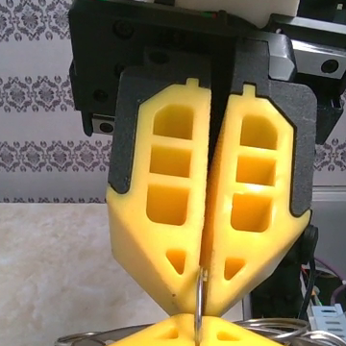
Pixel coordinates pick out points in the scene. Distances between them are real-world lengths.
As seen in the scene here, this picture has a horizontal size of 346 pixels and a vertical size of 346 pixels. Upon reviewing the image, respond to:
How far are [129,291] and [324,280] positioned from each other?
0.910ft

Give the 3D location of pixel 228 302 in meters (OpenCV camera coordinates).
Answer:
(0.014, 0.032, 0.092)

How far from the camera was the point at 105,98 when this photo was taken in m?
0.146

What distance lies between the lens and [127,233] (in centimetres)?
9.7

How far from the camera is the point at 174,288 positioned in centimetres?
9.1

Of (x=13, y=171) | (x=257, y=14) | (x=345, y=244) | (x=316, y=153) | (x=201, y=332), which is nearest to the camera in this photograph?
(x=201, y=332)

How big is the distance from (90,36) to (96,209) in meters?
0.649

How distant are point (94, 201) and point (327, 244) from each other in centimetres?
49.9

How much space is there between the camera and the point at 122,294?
0.526 m

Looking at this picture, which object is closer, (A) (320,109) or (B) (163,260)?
(B) (163,260)

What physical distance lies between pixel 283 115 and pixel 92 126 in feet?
0.279

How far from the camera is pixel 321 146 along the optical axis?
73.2 cm

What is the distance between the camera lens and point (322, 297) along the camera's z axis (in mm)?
493

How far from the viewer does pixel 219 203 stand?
3.91 inches

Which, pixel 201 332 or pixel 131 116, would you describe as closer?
pixel 201 332

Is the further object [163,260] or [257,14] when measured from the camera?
[257,14]

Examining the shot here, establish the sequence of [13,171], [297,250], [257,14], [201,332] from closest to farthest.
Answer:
[201,332], [257,14], [297,250], [13,171]

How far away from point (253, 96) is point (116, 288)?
0.479 meters

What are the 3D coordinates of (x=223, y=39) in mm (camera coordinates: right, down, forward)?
(16, -42, 120)

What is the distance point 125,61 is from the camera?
0.130 meters

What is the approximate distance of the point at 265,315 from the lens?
46.7 centimetres

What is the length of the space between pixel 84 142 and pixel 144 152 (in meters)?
0.717

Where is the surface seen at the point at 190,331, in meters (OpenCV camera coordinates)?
(0.004, 0.034, 0.079)
